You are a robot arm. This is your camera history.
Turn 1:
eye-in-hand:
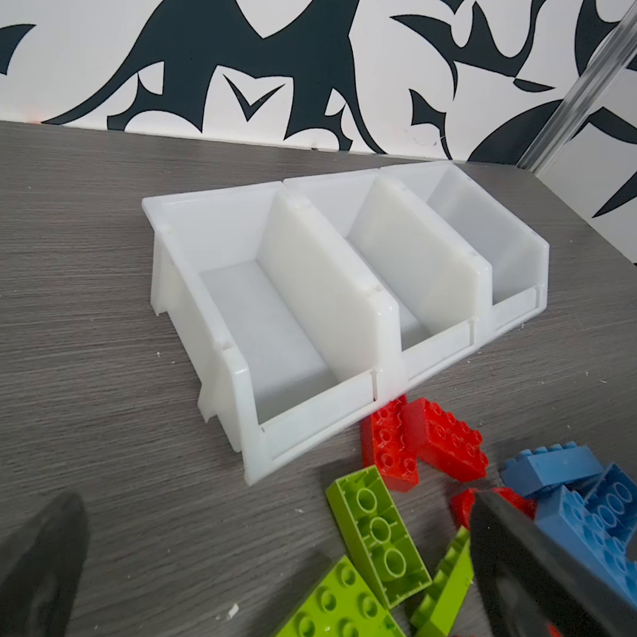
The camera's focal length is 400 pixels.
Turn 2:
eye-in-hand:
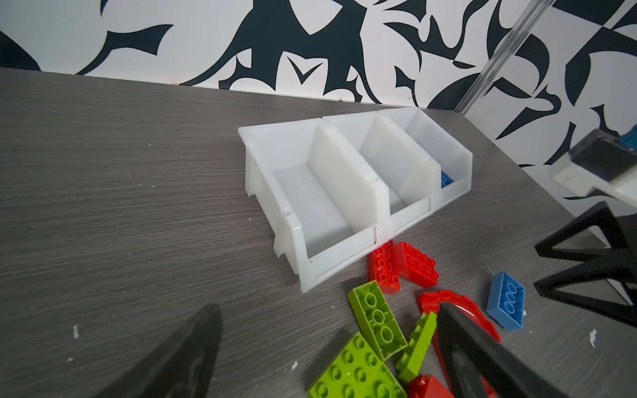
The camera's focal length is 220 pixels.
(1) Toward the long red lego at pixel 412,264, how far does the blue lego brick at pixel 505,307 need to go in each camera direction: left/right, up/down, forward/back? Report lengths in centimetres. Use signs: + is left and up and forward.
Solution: +12.2, +5.5, -1.0
